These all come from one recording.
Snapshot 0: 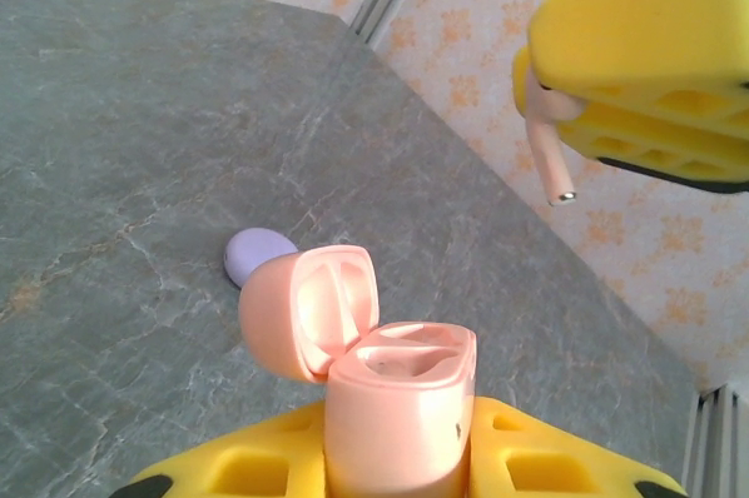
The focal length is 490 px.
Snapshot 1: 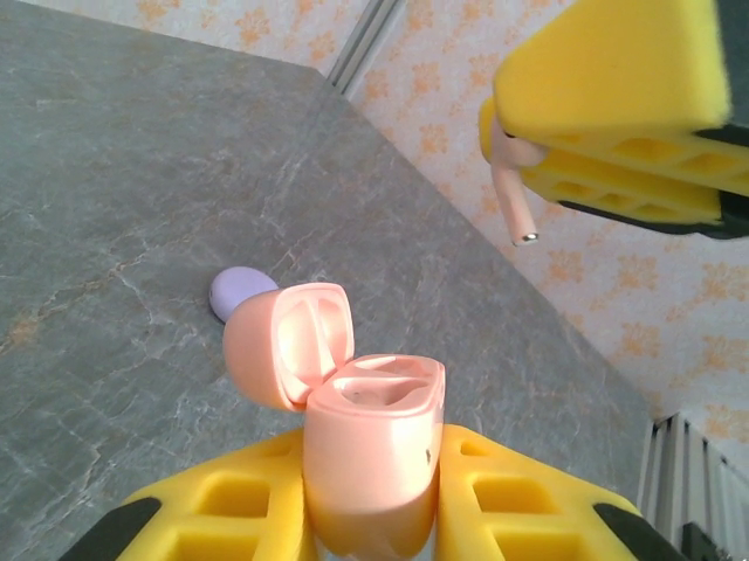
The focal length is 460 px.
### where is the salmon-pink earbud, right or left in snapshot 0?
right

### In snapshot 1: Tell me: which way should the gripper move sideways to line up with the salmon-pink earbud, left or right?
right

